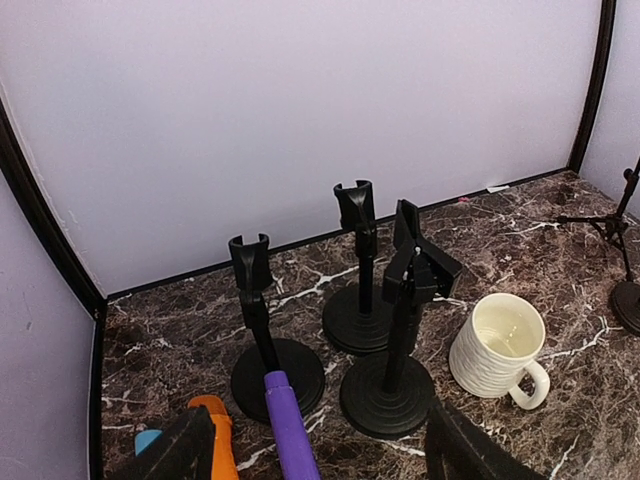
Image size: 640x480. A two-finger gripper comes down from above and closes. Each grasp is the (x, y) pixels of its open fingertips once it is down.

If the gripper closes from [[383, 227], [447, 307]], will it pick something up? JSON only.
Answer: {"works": true}

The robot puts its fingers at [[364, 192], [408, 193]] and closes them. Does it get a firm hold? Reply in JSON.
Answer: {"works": false, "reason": "misses"}

